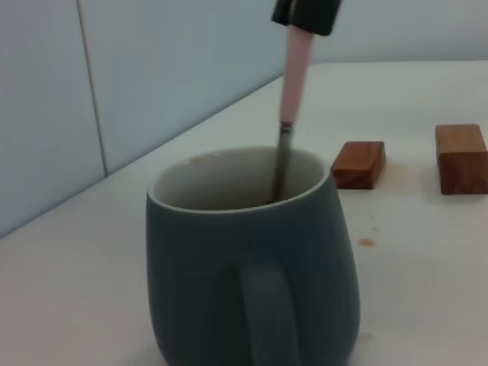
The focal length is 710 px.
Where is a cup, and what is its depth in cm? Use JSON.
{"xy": [253, 291], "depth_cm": 24.8}
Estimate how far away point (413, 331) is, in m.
0.330
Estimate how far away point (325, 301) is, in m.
0.280
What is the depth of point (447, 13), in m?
0.814
